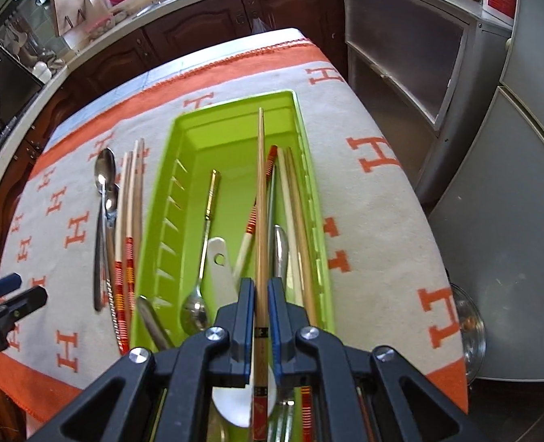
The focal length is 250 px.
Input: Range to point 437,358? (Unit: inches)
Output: approximately 4.7 inches
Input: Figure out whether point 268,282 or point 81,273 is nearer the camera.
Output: point 268,282
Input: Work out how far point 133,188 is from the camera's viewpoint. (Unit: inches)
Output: approximately 9.3 inches
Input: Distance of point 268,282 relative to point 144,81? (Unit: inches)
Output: approximately 19.4 inches
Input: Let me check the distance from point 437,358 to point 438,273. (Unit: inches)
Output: approximately 2.4 inches
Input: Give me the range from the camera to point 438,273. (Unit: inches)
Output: approximately 5.8 inches
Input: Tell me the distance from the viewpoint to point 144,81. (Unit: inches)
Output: approximately 15.7 inches
